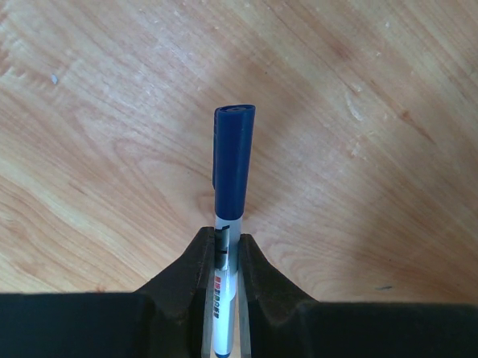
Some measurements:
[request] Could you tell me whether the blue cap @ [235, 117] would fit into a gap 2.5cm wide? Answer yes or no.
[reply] yes
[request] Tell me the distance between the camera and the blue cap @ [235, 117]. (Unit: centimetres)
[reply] 10.6
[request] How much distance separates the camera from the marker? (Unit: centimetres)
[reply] 10.9
